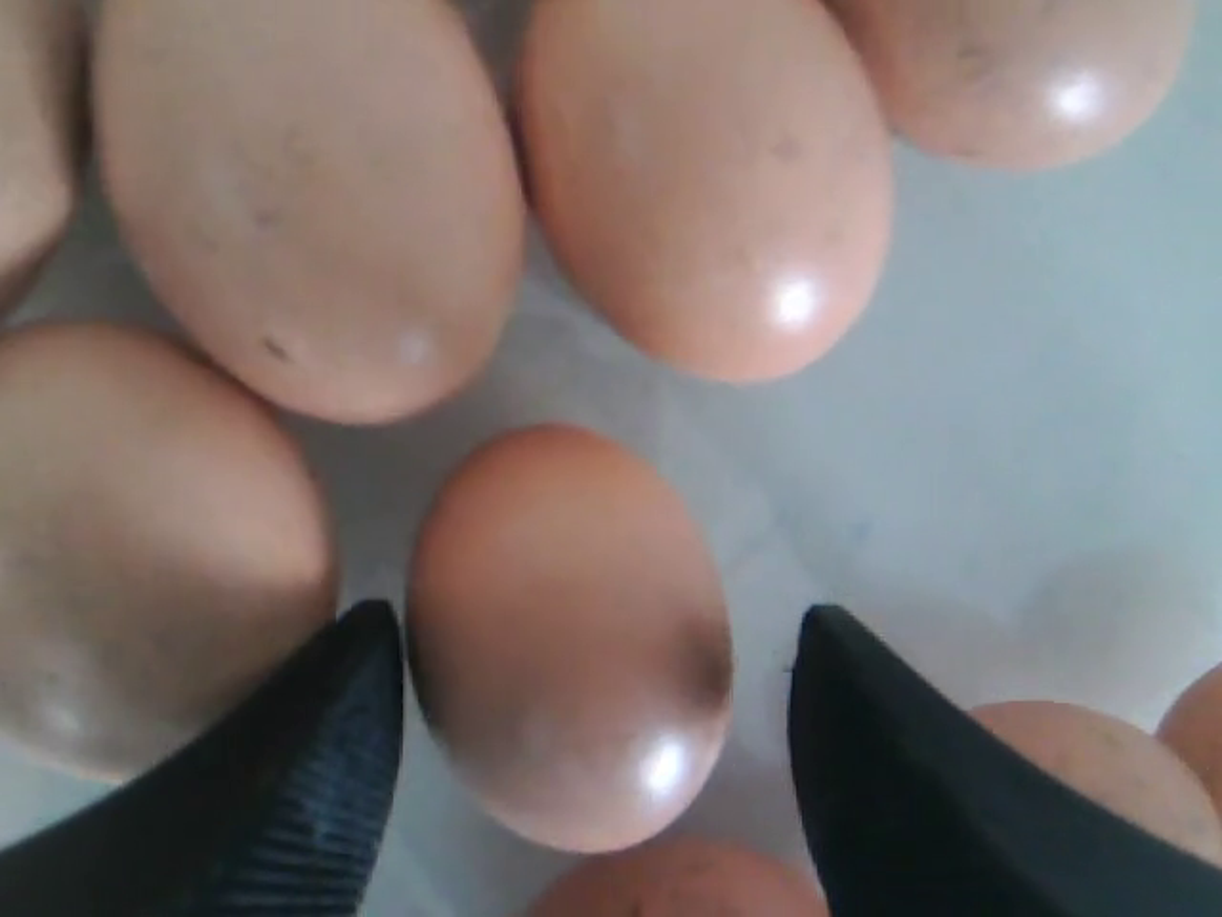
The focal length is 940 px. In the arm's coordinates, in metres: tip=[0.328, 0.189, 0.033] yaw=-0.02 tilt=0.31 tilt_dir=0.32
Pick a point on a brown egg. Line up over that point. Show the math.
Brown egg: pixel (569, 650)
Going straight down, the gripper lands at: (603, 667)
Offset right in the image: about -0.008 m
Offset up in the image: about 0.010 m
Image right, in the arm's axes = (cos(yaw), sin(yaw)) = (cos(-0.02), sin(-0.02)) = (1.000, -0.020)
Image up, in the arm's axes = (-sin(yaw), cos(yaw)) = (0.020, 1.000)
Move = offset right * image right + offset up * image up = -0.008 * (1.000, -0.020) + 0.010 * (0.020, 1.000) = (-0.008, 0.010) m
Goal = tip + move = (0.328, 0.189) + (-0.008, 0.010) = (0.320, 0.199) m
Distance to move = sqrt((-0.008)^2 + 0.010^2) = 0.013 m
Lined up to begin with (within 0.02 m)? 0.013 < 0.02, so yes
